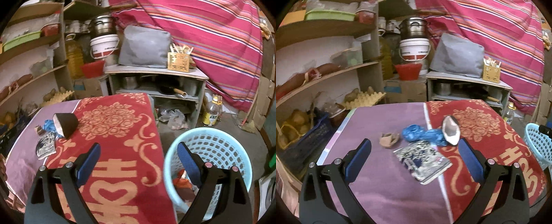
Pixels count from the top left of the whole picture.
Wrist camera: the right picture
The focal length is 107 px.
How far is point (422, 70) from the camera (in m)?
0.994
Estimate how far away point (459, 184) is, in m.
0.171
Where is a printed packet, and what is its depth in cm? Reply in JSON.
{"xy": [422, 161], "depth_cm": 22.7}
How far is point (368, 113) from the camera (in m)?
0.446
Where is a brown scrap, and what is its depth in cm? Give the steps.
Pixel: (389, 138)
Opposite edges: (378, 140), (399, 140)
Apparent size = 399 - 378 = 21 px
Real size: about 5.4 cm
Depth = focal length * real size / apparent size = 107 * 5.4 / 21 = 27.5 cm
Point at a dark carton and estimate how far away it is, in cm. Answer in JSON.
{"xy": [450, 130], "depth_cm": 25.5}
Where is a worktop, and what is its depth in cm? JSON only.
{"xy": [388, 189], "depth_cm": 17.3}
